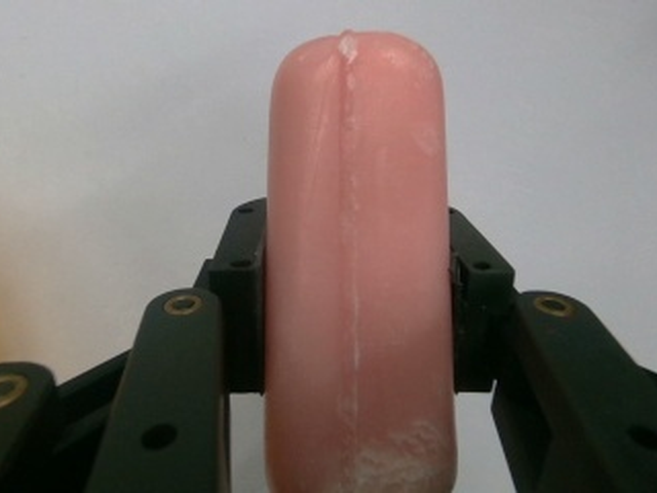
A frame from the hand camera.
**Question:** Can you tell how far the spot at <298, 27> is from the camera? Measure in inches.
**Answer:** 9.2in

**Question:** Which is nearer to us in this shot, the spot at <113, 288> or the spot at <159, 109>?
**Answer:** The spot at <113, 288>

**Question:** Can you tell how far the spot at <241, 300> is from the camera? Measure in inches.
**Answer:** 3.0in

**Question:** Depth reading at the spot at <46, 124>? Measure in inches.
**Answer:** 7.7in

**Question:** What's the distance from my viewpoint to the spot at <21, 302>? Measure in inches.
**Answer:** 6.7in

